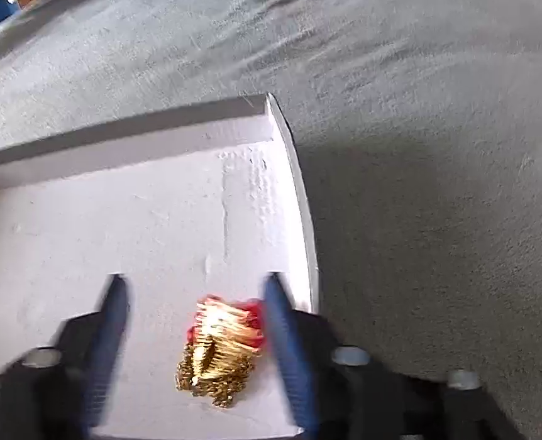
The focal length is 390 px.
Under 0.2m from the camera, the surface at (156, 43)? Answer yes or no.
No.

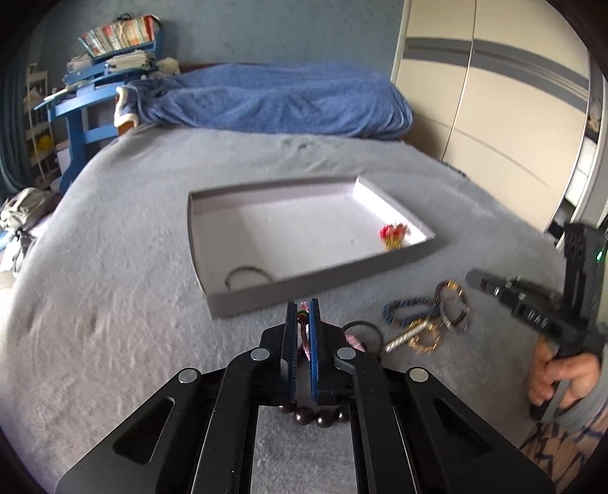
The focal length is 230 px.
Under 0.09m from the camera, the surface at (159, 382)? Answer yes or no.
No.

